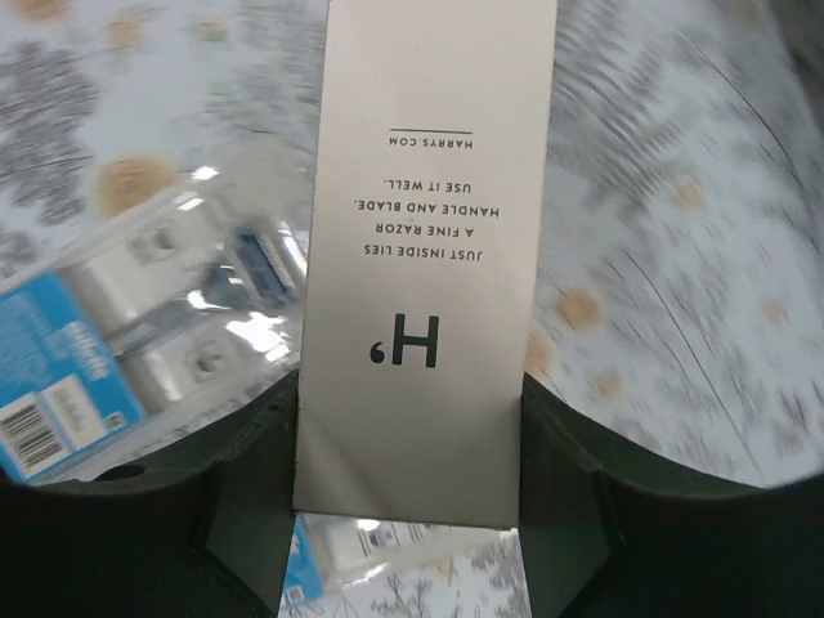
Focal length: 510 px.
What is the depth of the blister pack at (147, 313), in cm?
24.8
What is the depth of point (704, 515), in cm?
4.5
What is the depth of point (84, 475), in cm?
25.0
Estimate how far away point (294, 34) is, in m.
0.241
